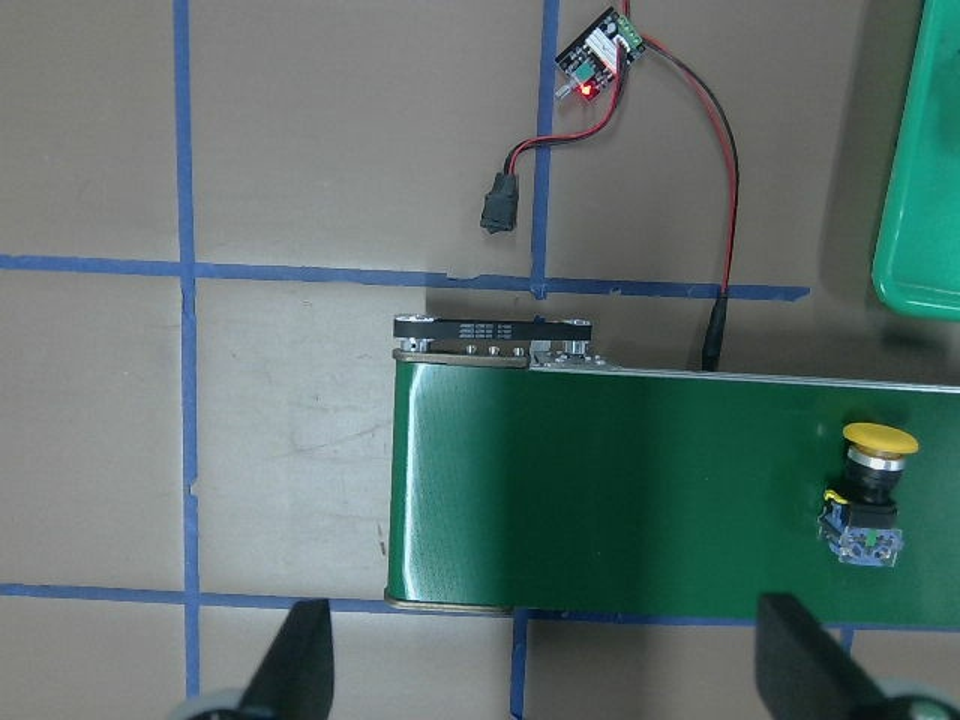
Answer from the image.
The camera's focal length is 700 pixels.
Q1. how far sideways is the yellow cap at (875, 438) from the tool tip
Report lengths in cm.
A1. 21.2 cm to the right

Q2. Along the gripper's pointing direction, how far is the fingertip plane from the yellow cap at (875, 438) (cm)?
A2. ~24.3 cm

